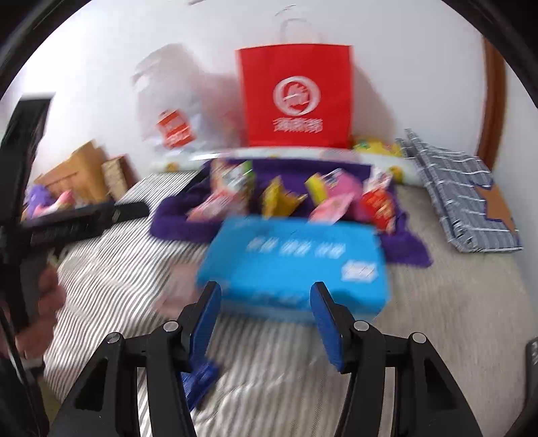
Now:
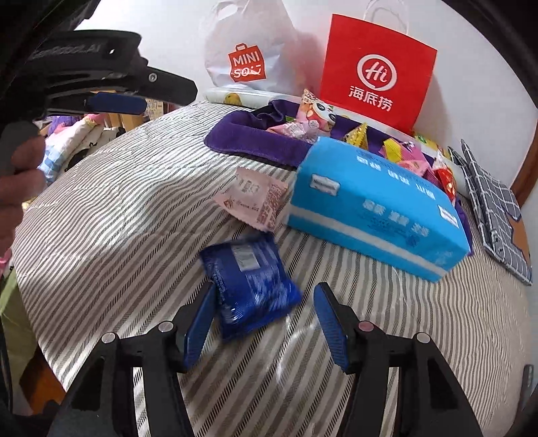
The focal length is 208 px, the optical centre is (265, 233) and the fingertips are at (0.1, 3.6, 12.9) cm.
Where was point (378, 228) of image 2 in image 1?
[279, 306]
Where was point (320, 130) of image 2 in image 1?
[233, 203]
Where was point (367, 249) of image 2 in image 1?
[284, 317]
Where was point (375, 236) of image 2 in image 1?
[283, 309]
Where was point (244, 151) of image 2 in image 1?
[179, 238]
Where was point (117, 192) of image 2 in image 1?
[94, 299]
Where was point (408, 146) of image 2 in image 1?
[333, 177]
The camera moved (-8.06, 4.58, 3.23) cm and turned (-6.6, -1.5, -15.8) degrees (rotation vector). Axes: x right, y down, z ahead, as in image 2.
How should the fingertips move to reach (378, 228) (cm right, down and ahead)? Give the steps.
Same point in image 1: (279, 306)
Lens distortion: too large to triangulate
Depth by eye ≈ 13.4 cm
Right of the camera ≈ 8.2 cm
Down from the camera ≈ -0.4 cm
Offset = (right, down, depth) - fingertips = (8.2, -0.4, 13.4) - (0.1, 3.6, 12.9) = (8.1, -4.0, 0.5) cm
If I closed now, would that point be between the fingertips? no
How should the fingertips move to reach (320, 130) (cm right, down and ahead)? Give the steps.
Same point in image 1: (233, 203)
Lens distortion: too large to triangulate
Depth by eye ≈ 20.7 cm
Right of the camera ≈ 6.2 cm
Down from the camera ≈ -11.6 cm
Offset = (right, down, depth) - fingertips = (6.2, -11.6, 20.7) - (0.1, 3.6, 12.9) = (6.1, -15.2, 7.8) cm
If I closed now, would that point be between the fingertips? no
